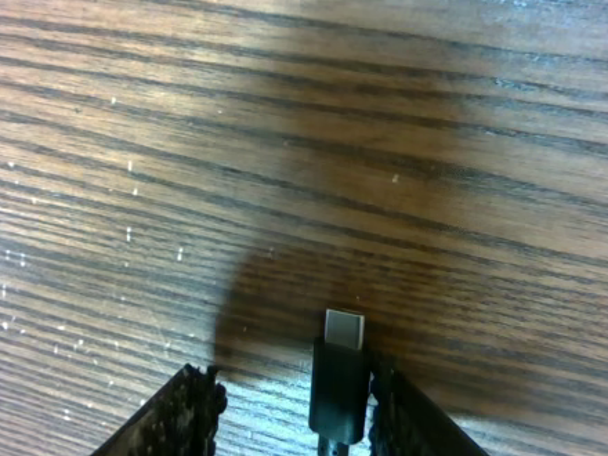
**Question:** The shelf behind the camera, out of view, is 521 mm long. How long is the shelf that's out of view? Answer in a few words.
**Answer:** 521 mm

**Question:** the depth at the charger near column 340, row 384?
**Answer:** 9.0 cm

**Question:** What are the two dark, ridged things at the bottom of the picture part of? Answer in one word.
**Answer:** gripper

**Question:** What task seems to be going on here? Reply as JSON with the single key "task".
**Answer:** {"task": "gripping a small black item with a silvery tip"}

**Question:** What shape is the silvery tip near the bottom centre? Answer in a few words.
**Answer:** Flat and rectangular

